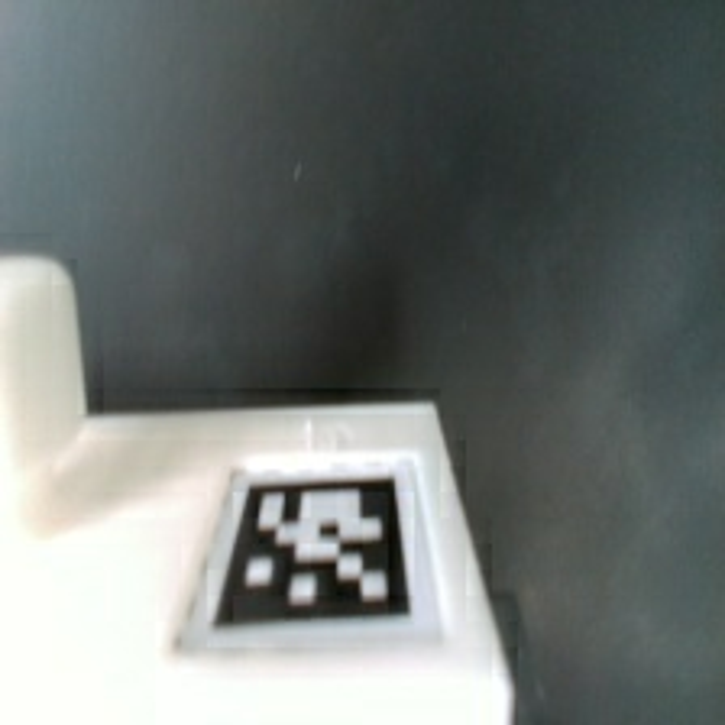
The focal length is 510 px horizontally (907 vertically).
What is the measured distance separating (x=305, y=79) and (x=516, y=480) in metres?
0.069

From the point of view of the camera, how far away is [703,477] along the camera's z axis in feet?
0.394

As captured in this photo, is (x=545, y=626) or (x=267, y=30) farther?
(x=545, y=626)

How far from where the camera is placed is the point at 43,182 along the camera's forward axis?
0.107 metres

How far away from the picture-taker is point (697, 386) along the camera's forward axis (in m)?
0.117

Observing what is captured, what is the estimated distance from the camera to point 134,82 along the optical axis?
10.5 centimetres

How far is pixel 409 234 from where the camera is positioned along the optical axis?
111mm

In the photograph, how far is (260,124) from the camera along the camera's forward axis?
0.350 feet

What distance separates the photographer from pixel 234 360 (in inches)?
4.49

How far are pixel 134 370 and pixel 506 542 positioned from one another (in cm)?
8.8

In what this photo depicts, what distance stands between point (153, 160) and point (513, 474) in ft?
0.290

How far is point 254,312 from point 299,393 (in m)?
0.014

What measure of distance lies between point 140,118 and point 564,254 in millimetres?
91

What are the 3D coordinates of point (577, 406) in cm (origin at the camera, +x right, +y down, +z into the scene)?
(4.8, 0.6, 11.7)

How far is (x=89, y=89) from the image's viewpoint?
0.344 feet

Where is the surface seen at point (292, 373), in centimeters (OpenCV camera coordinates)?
(-1.7, 0.2, 11.5)

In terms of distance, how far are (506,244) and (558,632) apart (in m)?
0.056

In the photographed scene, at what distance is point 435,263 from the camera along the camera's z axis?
0.367ft

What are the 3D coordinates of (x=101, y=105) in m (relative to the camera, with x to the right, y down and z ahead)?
(-0.054, -0.029, 0.105)
